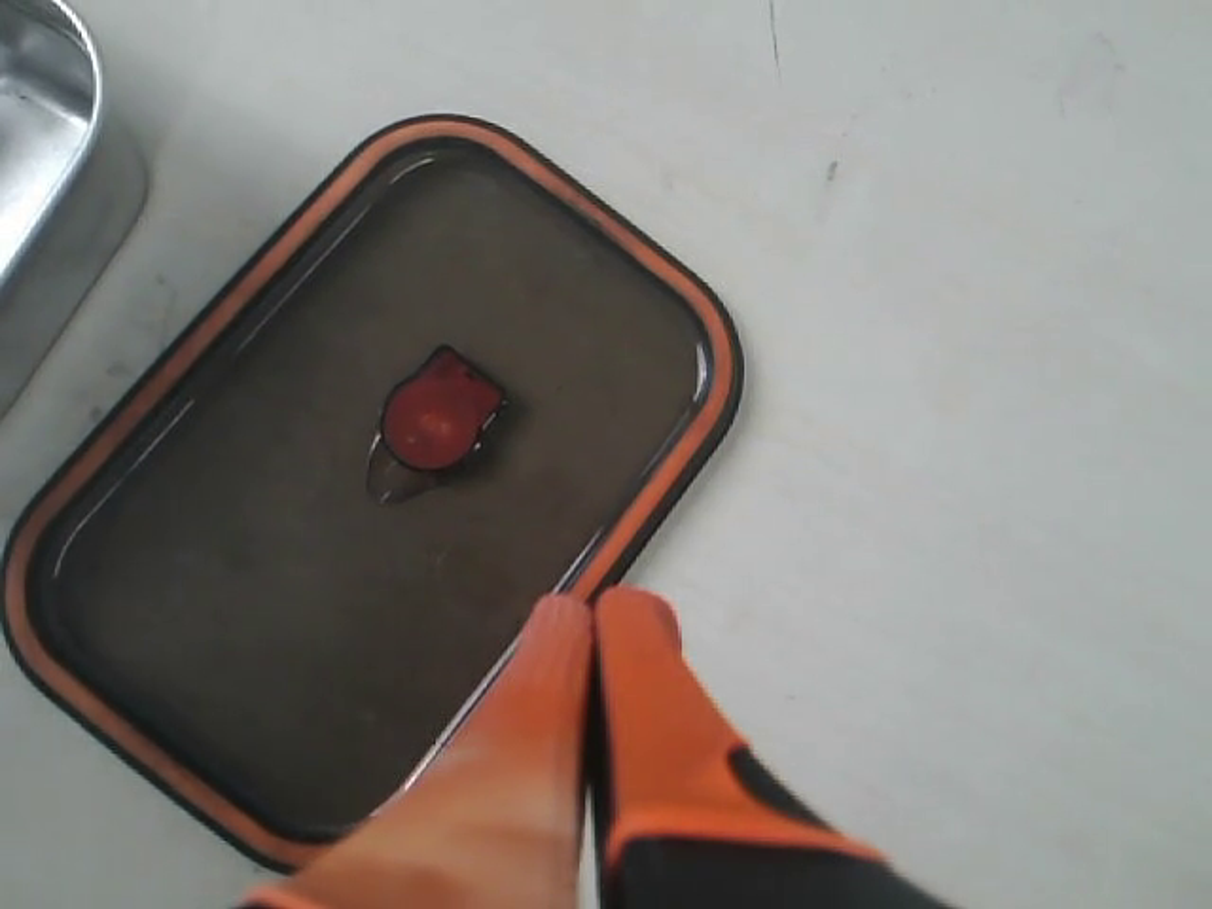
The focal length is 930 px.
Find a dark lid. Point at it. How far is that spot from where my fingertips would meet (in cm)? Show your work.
Where the fingertips would meet: at (599, 664), depth: about 12.0 cm
Dark lid: at (249, 625), depth: about 29.1 cm
Forward = object depth - fingertip depth = 29.1 - 12.0 = 17.1 cm
Right of the fingertips: about -10.9 cm
Down from the fingertips: about 3.3 cm
Total distance = sqrt(forward^2 + right^2 + down^2) = sqrt(17.1^2 + (-10.9)^2 + 3.3^2) = 20.5 cm
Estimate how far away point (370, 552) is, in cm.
29.8
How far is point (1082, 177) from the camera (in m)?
0.342
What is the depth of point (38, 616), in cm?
28.1
